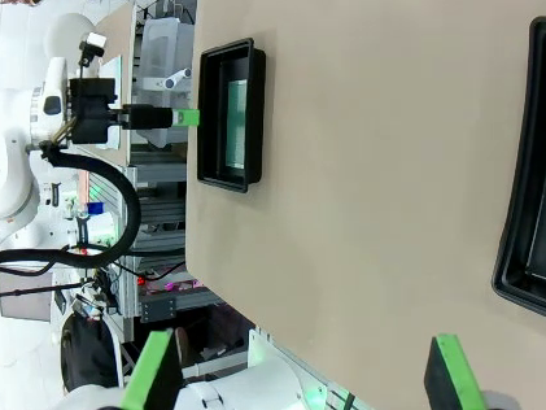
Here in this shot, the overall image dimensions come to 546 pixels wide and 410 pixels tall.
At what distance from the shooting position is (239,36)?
24.14 inches

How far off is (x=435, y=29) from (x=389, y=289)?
0.777 ft

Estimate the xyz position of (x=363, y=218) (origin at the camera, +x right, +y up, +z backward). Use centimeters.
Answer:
(8.7, -1.3, -44.0)

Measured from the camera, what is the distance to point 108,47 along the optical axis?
1.720 m

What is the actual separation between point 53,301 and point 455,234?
9.429 ft

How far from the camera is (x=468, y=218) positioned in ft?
1.120

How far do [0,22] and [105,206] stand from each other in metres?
1.564

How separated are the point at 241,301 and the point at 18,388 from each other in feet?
9.194

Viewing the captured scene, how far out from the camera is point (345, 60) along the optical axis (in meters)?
0.444

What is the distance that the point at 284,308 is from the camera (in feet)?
1.838

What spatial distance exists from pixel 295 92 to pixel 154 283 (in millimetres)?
1622

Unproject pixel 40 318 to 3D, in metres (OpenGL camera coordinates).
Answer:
(-1.523, -0.728, -2.712)

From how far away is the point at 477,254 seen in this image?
1.099 ft

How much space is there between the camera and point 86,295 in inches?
79.21

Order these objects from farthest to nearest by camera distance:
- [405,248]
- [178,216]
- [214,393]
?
1. [178,216]
2. [214,393]
3. [405,248]

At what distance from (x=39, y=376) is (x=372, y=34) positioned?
10.233 feet

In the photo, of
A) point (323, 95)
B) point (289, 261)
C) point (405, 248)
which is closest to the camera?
point (405, 248)

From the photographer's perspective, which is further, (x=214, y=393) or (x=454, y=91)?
(x=214, y=393)

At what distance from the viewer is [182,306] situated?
1887mm

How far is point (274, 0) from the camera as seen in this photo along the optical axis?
1.764ft

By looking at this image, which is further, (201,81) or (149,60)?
(149,60)

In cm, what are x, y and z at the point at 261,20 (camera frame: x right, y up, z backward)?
(-1.7, 23.7, -56.4)

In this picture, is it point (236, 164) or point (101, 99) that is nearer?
point (101, 99)
